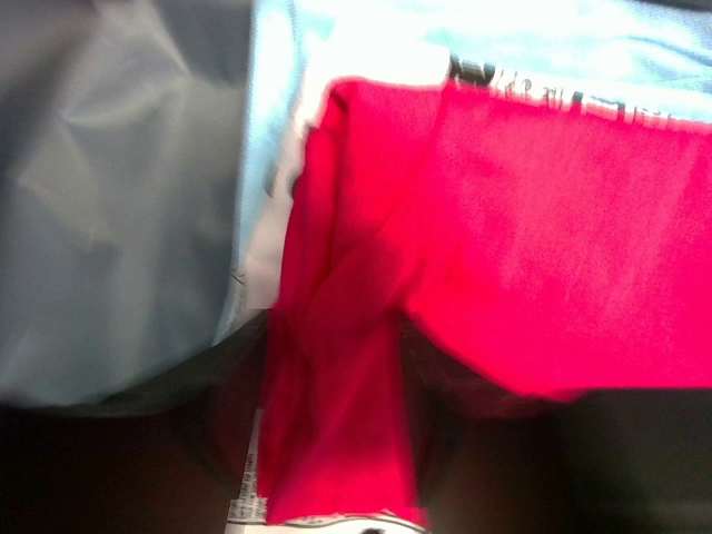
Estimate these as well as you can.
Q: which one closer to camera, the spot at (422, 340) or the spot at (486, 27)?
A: The spot at (422, 340) is closest.
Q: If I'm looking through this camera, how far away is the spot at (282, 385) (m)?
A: The spot at (282, 385) sits about 0.149 m away.
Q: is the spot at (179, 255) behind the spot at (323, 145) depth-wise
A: yep
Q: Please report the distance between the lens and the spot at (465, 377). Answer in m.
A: I'd say 0.087 m.
